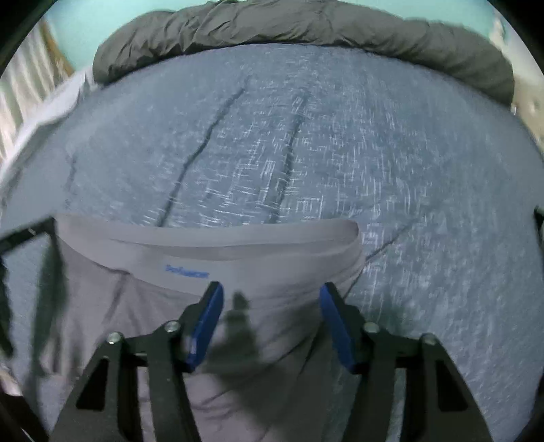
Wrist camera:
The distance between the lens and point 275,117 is 0.246 meters.
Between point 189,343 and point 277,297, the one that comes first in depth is point 189,343.
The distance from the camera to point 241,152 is 0.218 meters.
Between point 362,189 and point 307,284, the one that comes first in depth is point 307,284.
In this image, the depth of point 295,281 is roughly 0.144 meters.
